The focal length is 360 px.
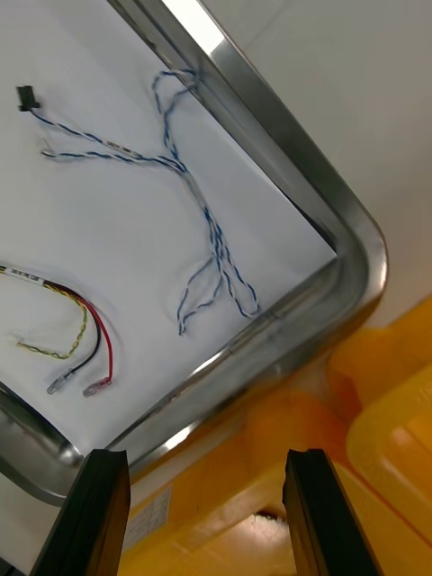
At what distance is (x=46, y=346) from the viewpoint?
22.2 cm

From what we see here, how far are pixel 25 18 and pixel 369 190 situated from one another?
187 millimetres

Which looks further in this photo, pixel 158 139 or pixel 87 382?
pixel 87 382

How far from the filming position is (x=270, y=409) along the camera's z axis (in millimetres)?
215

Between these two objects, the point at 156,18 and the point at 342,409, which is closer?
the point at 156,18

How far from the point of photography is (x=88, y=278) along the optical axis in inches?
8.09

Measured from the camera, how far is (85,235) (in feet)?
0.65

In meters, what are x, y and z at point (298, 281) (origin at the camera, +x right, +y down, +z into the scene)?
(0.049, -0.004, 0.195)

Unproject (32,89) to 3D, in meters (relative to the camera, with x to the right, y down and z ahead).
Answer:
(-0.088, -0.099, 0.176)

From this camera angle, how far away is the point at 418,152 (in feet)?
0.57

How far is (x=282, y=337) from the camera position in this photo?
187 millimetres

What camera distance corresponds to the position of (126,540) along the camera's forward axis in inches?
8.18

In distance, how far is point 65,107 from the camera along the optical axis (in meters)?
0.18

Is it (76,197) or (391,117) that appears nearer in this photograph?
(391,117)

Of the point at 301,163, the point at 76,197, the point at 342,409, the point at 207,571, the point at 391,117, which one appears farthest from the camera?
the point at 207,571

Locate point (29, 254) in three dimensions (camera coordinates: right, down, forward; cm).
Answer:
(-10.3, -1.9, 20.3)

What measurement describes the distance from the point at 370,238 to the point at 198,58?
10.9 centimetres

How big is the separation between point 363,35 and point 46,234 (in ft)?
0.61

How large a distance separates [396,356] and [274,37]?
162 mm

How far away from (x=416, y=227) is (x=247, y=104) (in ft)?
0.36

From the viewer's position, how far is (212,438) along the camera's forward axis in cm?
23.2

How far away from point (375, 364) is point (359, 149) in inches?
4.26

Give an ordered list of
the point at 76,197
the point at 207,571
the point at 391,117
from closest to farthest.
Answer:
the point at 391,117 < the point at 76,197 < the point at 207,571
